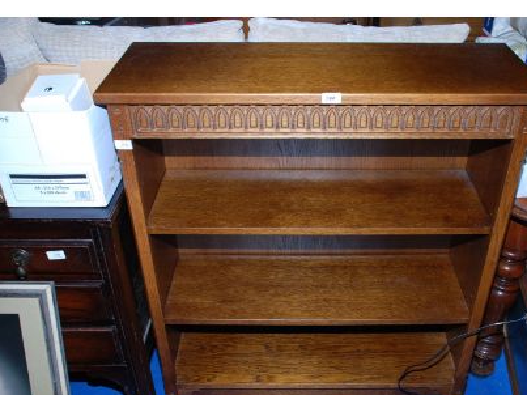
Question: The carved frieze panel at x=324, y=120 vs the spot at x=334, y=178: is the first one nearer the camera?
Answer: yes

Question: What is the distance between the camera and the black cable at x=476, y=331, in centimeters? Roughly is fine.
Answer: ~184 cm

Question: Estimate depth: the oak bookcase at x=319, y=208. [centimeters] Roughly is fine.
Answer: ~174 cm

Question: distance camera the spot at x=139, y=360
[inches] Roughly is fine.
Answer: ~71 in

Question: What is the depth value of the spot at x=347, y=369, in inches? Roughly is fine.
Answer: ~77 in

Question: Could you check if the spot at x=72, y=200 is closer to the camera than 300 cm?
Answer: yes

